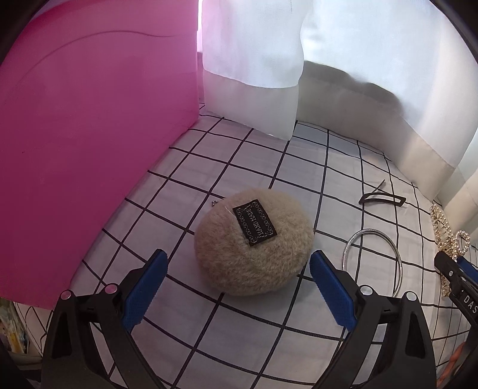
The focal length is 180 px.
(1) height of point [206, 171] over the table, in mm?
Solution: Measured up from the table, point [206, 171] is at 0 millimeters.
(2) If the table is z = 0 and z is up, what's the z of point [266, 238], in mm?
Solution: Point [266, 238] is 40 millimeters above the table.
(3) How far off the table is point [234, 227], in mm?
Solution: Measured up from the table, point [234, 227] is at 41 millimeters.
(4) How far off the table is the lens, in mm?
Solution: The lens's height over the table is 129 millimeters.
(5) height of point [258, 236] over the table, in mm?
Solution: Relative to the table, the height of point [258, 236] is 40 millimeters.
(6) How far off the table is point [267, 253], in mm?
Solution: Relative to the table, the height of point [267, 253] is 38 millimeters.
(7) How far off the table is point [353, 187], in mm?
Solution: Point [353, 187] is 0 millimeters above the table.
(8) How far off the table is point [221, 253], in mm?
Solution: Point [221, 253] is 37 millimeters above the table.
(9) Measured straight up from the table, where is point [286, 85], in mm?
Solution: Point [286, 85] is 67 millimeters above the table.
